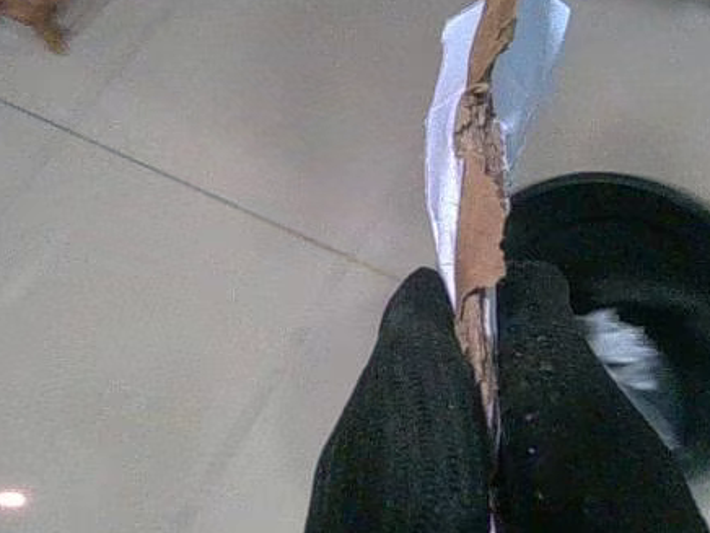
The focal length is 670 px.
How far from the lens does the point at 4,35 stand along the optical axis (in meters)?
1.125

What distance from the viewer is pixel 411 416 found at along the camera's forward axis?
65mm

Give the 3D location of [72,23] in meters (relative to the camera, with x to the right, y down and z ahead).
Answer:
(-0.454, -0.392, 1.097)

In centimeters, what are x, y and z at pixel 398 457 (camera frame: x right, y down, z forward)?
(0.4, 1.8, 6.2)

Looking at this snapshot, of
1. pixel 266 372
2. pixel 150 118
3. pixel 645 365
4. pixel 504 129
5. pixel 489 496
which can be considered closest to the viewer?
pixel 489 496

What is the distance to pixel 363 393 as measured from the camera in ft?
0.230

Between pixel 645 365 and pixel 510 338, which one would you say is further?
pixel 645 365

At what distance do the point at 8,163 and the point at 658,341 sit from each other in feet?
2.974

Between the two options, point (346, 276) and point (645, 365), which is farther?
point (346, 276)

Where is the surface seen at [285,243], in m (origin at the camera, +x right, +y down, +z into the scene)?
(-0.084, -0.028, 0.840)

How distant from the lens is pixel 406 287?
0.286ft

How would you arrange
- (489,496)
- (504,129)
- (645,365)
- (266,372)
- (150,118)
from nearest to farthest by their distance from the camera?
(489,496) → (504,129) → (645,365) → (266,372) → (150,118)

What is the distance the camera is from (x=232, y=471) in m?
0.744

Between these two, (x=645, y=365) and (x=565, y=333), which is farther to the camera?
(x=645, y=365)

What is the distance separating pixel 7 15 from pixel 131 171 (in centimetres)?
34.6

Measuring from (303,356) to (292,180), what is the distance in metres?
0.238

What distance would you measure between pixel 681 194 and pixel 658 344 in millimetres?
205

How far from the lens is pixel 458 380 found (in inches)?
2.65

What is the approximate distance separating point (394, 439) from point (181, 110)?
0.963 m

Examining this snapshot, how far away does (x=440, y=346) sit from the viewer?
71mm

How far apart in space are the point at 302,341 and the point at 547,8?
707 millimetres

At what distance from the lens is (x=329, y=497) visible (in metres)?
0.064

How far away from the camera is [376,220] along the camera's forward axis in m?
0.823
